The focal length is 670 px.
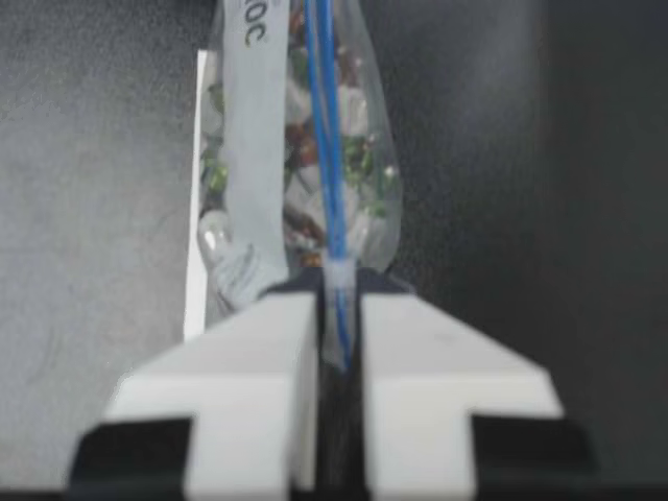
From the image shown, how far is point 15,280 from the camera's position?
0.257 m

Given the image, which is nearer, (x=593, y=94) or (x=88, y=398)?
(x=88, y=398)

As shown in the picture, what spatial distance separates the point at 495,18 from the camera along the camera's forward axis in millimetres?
319

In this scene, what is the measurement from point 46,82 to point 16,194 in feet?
0.161

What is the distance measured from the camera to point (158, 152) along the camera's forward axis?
0.274m

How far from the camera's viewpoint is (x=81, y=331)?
256 millimetres

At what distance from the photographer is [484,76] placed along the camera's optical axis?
12.19 inches

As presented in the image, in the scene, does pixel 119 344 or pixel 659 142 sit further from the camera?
pixel 659 142

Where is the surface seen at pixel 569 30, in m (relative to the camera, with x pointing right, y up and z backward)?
(0.117, 0.113, -0.326)

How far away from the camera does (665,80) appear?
0.326 meters

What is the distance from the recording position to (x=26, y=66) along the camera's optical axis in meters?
0.274

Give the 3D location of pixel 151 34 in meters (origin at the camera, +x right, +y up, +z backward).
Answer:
(-0.077, 0.097, -0.285)

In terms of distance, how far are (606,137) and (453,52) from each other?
3.26 inches

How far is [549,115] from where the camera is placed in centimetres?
31.1

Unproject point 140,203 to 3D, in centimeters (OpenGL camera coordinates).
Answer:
(-7.7, 2.3, -26.8)

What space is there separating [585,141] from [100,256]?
222 millimetres

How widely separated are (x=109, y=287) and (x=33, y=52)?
0.344 ft

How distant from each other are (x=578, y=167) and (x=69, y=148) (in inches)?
8.82

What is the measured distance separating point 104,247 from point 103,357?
0.141 feet

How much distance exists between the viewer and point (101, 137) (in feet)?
0.892
